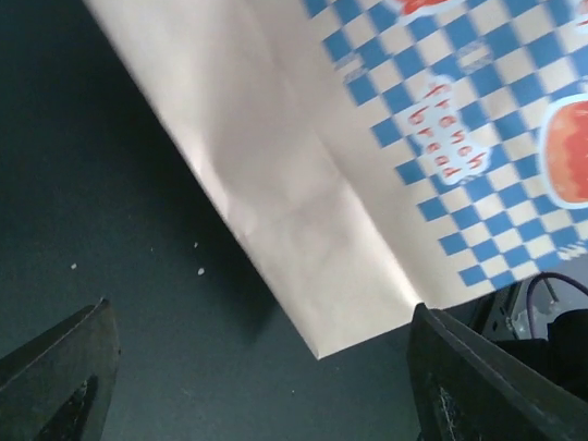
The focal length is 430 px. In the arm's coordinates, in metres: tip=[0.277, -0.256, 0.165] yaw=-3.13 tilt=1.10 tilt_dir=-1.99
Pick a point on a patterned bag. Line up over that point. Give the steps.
Patterned bag: pixel (377, 89)
Spot straight below the gripper: (53, 370)
Offset right in the image ≈ 0.067 m
Offset up in the image ≈ 0.110 m
Image right, in the arm's axes = (cos(yaw), sin(yaw)) = (cos(-3.13), sin(-3.13)) = (-1.000, -0.012)
Image up, in the arm's axes = (-sin(yaw), cos(yaw)) = (0.012, -1.000)
Move = offset right × image right + offset up × image up = 0.067 × (-1.000, -0.012) + 0.110 × (0.012, -1.000) = (-0.066, -0.111) m
New position = tip + move = (0.277, -0.256) + (-0.066, -0.111) = (0.211, -0.367) m
Length of the move = √((-0.066)² + (-0.111)²) = 0.129 m
Already lined up (within 0.02 m)? 0.129 ≥ 0.02, so no
